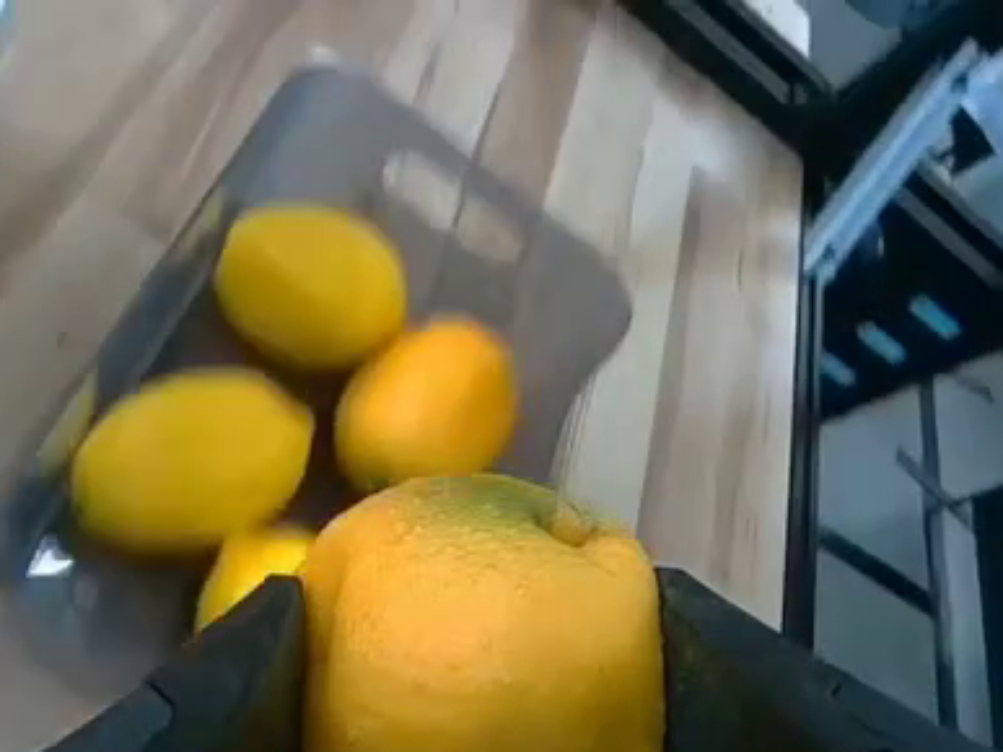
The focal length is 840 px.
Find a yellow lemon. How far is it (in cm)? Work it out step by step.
Position in the image: (312, 276)
Endpoints: (216, 286), (405, 286)
Span in pixels = 405 - 216 = 189 px
True span ≈ 6.5 cm
Depth = focal length · true span / span in pixels = 840 · 6.5 / 189 = 28.9 cm
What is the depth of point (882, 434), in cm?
213.2
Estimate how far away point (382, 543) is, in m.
0.095
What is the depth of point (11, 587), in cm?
24.3
